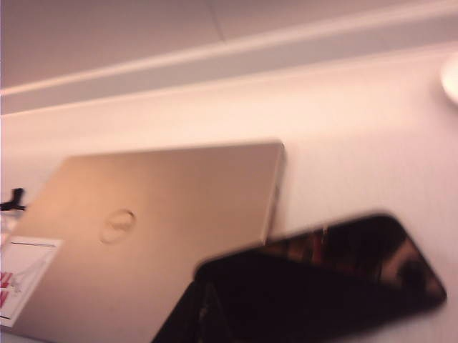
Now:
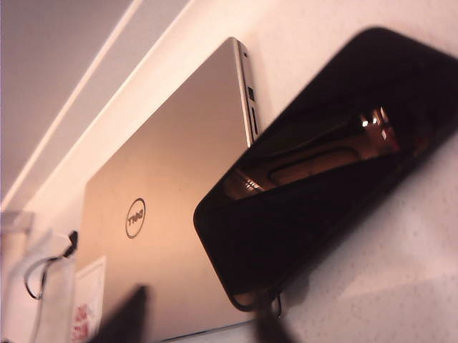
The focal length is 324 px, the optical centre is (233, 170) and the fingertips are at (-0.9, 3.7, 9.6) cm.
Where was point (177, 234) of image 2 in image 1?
[161, 269]
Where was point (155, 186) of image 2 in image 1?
[155, 212]
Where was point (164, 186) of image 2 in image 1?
[163, 218]
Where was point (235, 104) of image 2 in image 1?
[263, 196]
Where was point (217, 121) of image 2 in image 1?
[241, 197]
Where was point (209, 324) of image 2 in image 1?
out of view
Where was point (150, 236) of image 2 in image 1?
[128, 254]
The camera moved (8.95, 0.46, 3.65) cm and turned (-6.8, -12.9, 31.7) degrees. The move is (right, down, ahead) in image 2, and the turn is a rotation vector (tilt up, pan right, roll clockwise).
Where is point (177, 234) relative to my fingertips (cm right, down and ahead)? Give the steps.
In image 1: (161, 269)
Lens distortion: small
Corrected for the turn = (161, 269) rotated by (6.8, 12.9, -31.7) degrees = (282, 232)
Shift in x = 282 - 177 = 105 px
Pixels from centre = 282 - 233 = 49 px
Depth = (focal length · move right - pixels from centre · move ahead) / shift = (324 · 8.95 - 49 · 3.65) / 105 = (2899.8 - 178.85) / 105 = 2720.95 / 105 = 25.9 cm
Right of the camera = (x - centre x) · depth / focal length = (177 - 233) · 25.9 / 324 = -4.5 cm
Down from the camera = (y - centre y) · depth / focal length = (234 - 170) · 25.9 / 324 = 5.1 cm
Offset = (right, down, depth) - fingertips = (-4.5, 5.1, 25.9) - (-0.9, 3.7, 9.6) = (-3.6, 1.4, 16.3) cm
Would the fingertips close on that exact spot? no
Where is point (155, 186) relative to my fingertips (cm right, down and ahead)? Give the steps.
In image 1: (155, 212)
Lens distortion: small
Corrected for the turn = (155, 212) rotated by (6.8, 12.9, -31.7) degrees = (249, 189)
Shift in x = 249 - 155 = 94 px
Pixels from centre = 249 - 233 = 16 px
Depth = (focal length · move right - pixels from centre · move ahead) / shift = (324 · 8.95 - 16 · 3.65) / 94 = (2899.8 - 58.4) / 94 = 2841.4 / 94 = 30.2 cm
Right of the camera = (x - centre x) · depth / focal length = (155 - 233) · 30.2 / 324 = -7.3 cm
Down from the camera = (y - centre y) · depth / focal length = (186 - 170) · 30.2 / 324 = 1.5 cm
Offset = (right, down, depth) - fingertips = (-7.3, 1.5, 30.2) - (-0.9, 3.7, 9.6) = (-6.4, -2.2, 20.6) cm
Would the fingertips close on that exact spot? no
